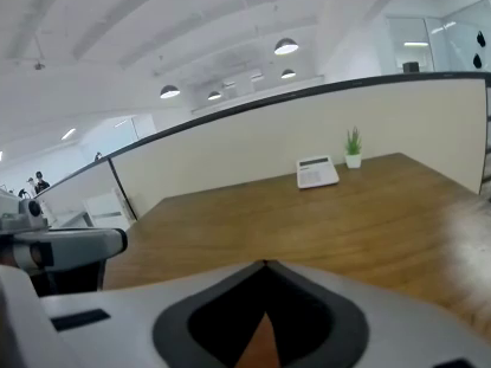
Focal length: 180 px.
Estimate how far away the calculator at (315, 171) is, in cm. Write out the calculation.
Real size ≈ 12.2 cm
Edge pixels: (297, 174), (335, 169)
Apparent size = √((335 − 297)² + (174 − 169)²) = 38 px
Distance from the camera = focal length × real size ÷ apparent size = 180 × 12.2 ÷ 38 = 57.8 cm
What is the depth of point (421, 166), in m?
0.443
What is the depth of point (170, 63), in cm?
397.8
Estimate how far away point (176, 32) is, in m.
3.140
